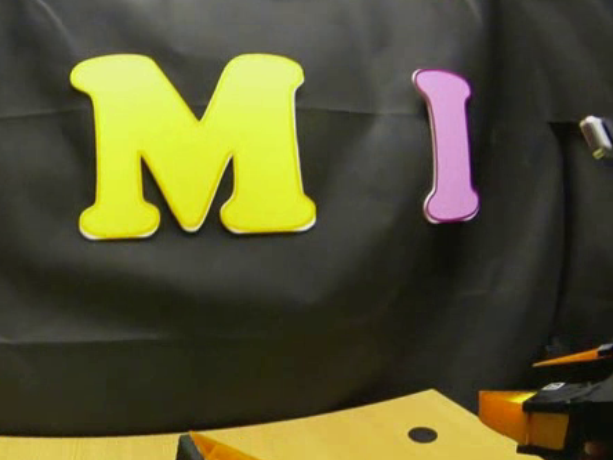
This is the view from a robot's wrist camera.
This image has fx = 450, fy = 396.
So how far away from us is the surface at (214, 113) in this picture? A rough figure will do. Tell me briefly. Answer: Depth: 59 cm.
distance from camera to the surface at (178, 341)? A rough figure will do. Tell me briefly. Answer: The camera is 59 cm from the surface at (178, 341).
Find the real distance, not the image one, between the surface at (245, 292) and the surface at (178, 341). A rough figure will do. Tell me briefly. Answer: Just about 12 cm.
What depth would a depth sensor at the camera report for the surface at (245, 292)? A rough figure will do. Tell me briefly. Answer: It's 62 cm away.
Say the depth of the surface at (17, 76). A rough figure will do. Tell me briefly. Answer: That's 49 cm.
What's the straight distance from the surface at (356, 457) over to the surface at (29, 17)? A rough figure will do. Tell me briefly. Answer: That's roughly 85 cm.
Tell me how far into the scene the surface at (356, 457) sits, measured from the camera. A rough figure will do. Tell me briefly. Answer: The surface at (356, 457) sits about 55 cm away.
